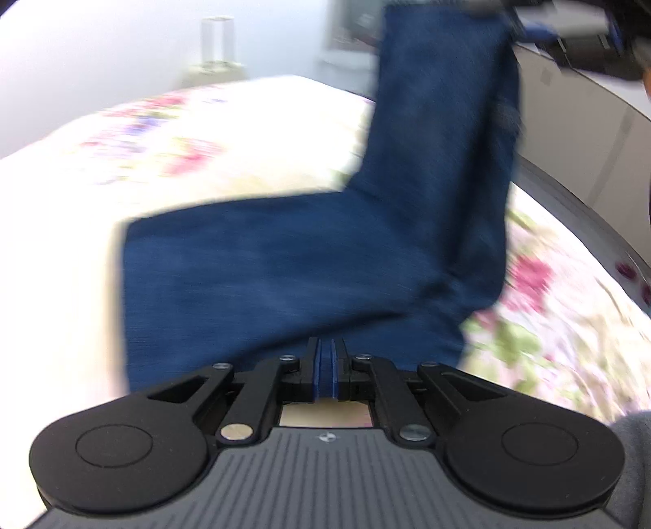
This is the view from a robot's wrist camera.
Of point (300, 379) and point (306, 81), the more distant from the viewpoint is point (306, 81).
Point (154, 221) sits 30.9 cm from the camera.
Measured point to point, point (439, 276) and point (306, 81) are 89.1 cm apart.
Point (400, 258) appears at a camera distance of 30.0 cm.
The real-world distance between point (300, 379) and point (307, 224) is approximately 24.7 cm.
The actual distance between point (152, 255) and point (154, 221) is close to 5.5 cm.
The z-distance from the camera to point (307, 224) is 32.5 cm.
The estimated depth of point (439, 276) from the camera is 28.7 cm.
